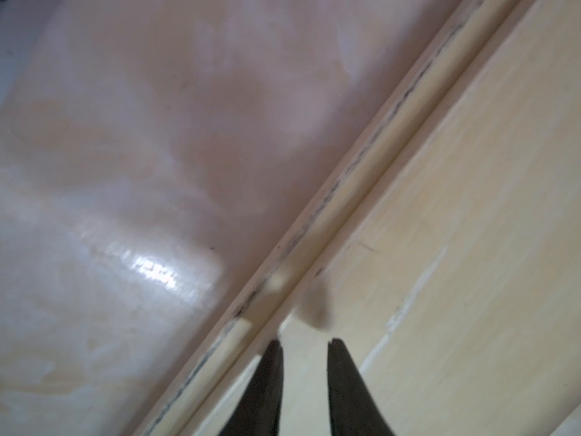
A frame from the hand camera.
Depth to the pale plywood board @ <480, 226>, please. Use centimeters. It's roughly 11.1 centimeters from the lens.
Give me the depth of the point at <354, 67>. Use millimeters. The camera is 94 millimeters from the point at <354, 67>.
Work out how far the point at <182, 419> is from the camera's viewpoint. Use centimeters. That's 11.4 centimeters.
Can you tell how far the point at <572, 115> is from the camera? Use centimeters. Close to 10.6 centimeters.
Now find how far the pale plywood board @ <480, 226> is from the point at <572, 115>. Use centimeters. Estimated: 6.4 centimeters.
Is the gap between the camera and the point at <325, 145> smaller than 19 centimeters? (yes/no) yes
